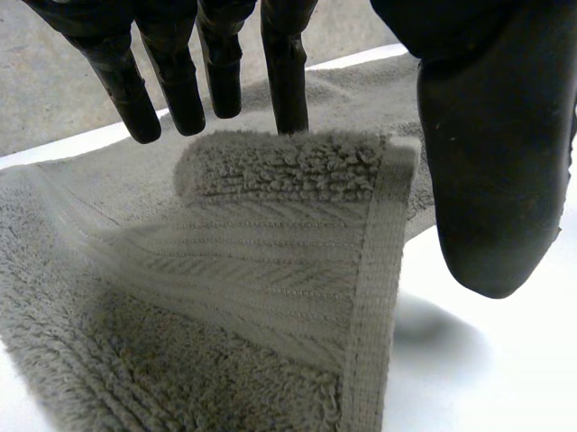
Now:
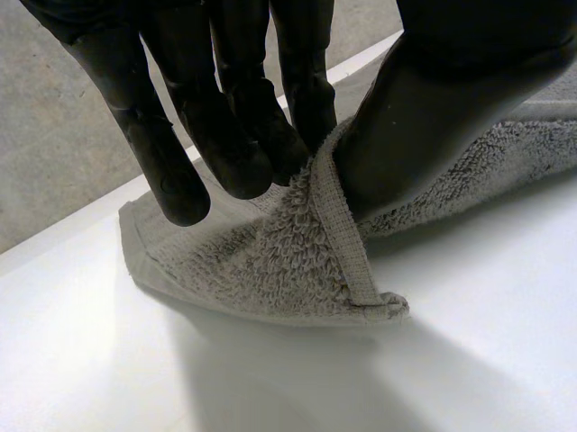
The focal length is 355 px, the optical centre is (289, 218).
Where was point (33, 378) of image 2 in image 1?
out of view
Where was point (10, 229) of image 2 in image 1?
out of view
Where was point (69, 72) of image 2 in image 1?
out of view
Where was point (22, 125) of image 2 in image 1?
out of view
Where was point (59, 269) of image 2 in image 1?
out of view
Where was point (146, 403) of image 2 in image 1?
out of view
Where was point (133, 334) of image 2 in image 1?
out of view
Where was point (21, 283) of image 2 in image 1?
out of view
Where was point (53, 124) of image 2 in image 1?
out of view
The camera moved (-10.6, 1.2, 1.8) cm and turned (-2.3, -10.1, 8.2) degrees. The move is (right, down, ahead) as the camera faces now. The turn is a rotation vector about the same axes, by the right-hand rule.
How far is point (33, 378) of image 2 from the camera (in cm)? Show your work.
In image 1: out of view, so can't triangulate
Estimated depth ≈ 23.6 cm
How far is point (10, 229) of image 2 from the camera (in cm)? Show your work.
In image 1: out of view, so can't triangulate
Estimated depth ≈ 55.2 cm
